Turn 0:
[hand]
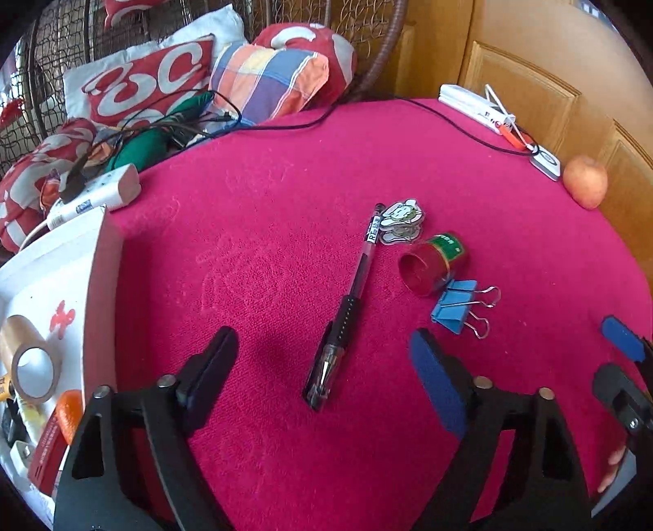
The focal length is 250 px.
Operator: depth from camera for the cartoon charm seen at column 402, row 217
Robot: 16.4 centimetres.
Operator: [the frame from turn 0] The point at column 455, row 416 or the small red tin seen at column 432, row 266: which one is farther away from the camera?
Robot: The small red tin seen at column 432, row 266.
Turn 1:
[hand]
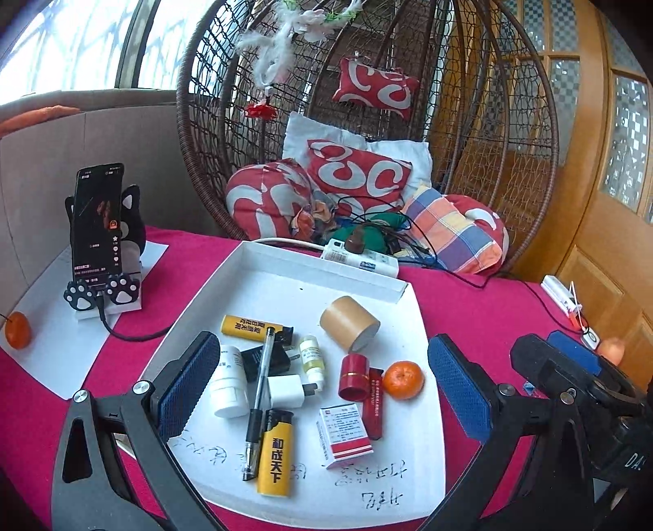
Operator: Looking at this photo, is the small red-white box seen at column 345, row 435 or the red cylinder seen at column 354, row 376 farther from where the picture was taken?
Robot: The red cylinder.
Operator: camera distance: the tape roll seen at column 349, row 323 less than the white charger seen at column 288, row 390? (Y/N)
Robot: N.
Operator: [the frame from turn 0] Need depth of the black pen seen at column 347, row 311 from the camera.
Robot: 13.2 centimetres.
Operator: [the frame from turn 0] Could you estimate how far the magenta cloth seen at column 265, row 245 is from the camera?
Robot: 16.6 centimetres.
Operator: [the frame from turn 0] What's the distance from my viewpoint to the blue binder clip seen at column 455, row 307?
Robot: 12.9 centimetres.
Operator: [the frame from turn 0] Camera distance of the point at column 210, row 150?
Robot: 24.2 centimetres.
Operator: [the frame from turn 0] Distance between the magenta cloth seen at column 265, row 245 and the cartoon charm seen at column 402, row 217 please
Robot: 9.5 centimetres.
